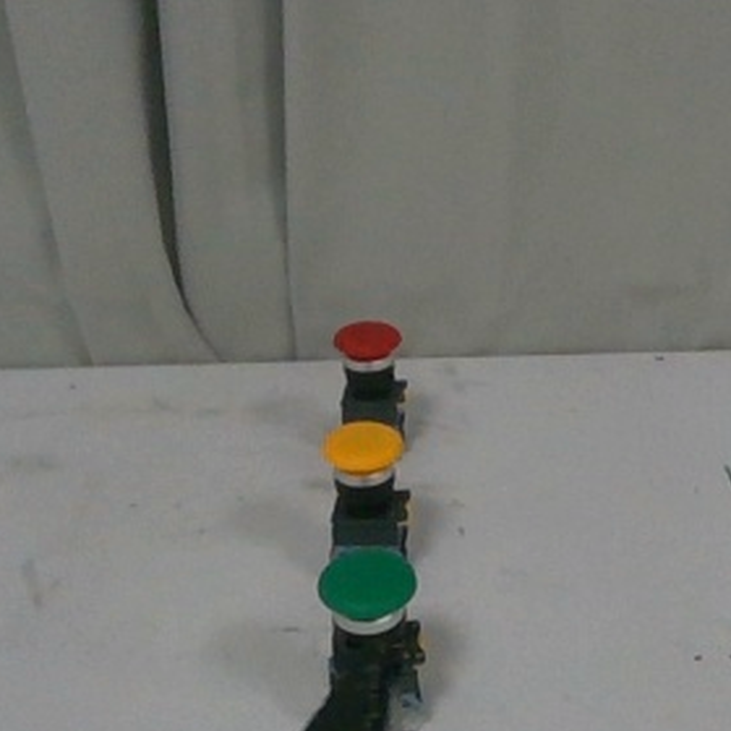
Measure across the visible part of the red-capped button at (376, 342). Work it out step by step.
Physical span ≈ 3.7 cm
Endpoints: (335, 342), (400, 342)
Span in the image = 400 − 335 = 65 px
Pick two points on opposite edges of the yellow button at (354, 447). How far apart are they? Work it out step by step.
Physical span ≈ 3.7 cm
Endpoints: (325, 447), (403, 447)
Span in the image = 403 − 325 = 78 px
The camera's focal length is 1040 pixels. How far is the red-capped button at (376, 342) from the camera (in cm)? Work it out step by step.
Depth = focal length × physical span / span in the image = 1040 × 3.7 / 65 = 59.2 cm
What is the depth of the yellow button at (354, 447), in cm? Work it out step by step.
Depth = focal length × physical span / span in the image = 1040 × 3.7 / 78 = 49.3 cm
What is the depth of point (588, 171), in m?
0.64
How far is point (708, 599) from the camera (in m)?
0.51
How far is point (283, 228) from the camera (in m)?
0.65
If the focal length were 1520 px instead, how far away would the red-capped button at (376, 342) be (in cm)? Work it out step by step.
Depth = focal length × physical span / span in the image = 1520 × 3.7 / 65 = 86.5 cm
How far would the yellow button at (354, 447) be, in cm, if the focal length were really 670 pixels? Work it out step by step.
Depth = focal length × physical span / span in the image = 670 × 3.7 / 78 = 31.8 cm
